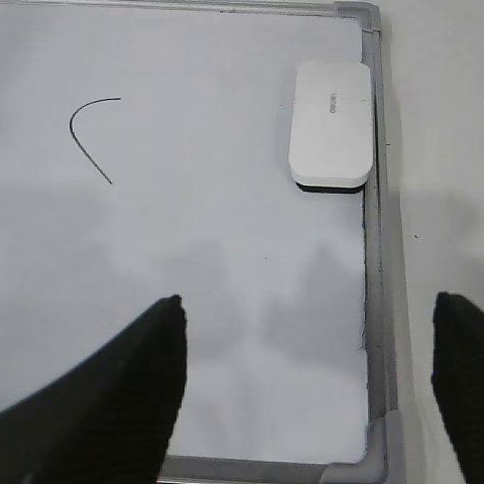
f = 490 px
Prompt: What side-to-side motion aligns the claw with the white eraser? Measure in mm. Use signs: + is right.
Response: 23

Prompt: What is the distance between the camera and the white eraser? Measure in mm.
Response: 370

